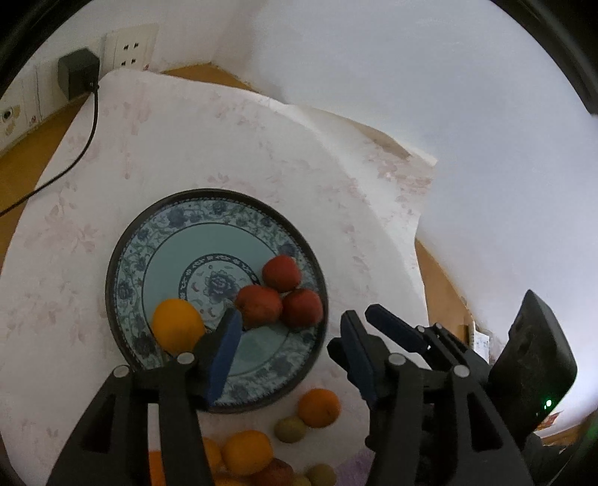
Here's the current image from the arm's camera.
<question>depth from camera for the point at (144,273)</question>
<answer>About 14.2 centimeters</answer>
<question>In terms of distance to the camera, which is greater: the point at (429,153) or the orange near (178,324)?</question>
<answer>The point at (429,153)</answer>
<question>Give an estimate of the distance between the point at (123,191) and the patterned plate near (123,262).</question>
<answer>About 7.5 centimeters</answer>
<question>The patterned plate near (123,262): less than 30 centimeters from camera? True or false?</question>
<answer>True</answer>
